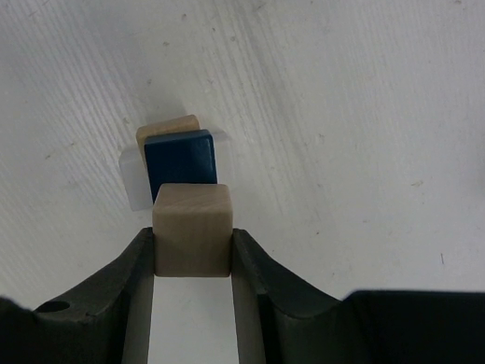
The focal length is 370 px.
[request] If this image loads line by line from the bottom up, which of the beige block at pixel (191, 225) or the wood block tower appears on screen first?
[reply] the beige block
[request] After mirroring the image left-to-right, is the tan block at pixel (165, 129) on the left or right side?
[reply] right
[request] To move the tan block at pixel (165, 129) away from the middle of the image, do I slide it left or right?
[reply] left
